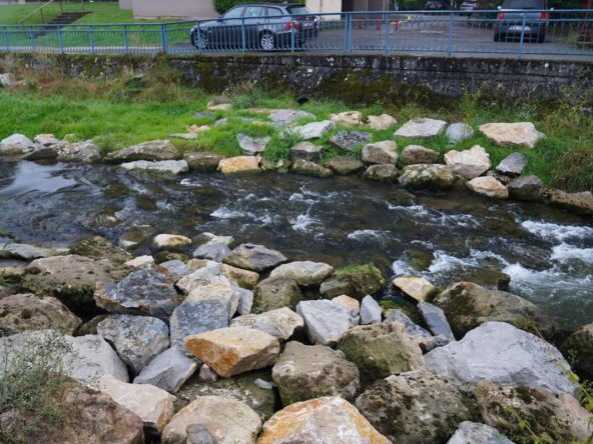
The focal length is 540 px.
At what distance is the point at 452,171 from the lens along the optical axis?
11227 mm

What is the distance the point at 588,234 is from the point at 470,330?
441 cm

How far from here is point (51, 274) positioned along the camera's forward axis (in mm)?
6510

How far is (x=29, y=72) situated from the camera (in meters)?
19.8

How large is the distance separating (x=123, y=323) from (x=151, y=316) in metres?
0.32

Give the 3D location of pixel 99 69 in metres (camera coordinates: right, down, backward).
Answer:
(-6.80, -5.27, -18.72)

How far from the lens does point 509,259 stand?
8.27m

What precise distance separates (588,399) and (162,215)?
800cm

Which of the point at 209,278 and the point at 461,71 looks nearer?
the point at 209,278

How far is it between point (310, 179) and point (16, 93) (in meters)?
12.1

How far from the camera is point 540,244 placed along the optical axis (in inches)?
347

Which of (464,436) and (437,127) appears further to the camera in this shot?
(437,127)

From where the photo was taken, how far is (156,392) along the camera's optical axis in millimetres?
4363

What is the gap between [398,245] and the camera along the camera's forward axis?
28.5ft

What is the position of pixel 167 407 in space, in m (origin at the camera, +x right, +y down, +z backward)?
(-1.01, 1.46, -4.28)

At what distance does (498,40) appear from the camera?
1485 cm

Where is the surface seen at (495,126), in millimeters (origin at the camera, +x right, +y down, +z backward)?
(4410, -2122, -12087)

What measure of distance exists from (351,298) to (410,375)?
6.85ft

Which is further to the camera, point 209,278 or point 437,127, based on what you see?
point 437,127

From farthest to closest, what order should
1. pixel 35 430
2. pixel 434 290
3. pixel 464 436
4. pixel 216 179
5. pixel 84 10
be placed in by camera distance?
1. pixel 84 10
2. pixel 216 179
3. pixel 434 290
4. pixel 464 436
5. pixel 35 430

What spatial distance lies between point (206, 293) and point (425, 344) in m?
2.43

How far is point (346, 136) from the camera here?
12587 millimetres

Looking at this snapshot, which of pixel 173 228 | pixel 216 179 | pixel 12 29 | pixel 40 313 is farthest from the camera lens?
pixel 12 29
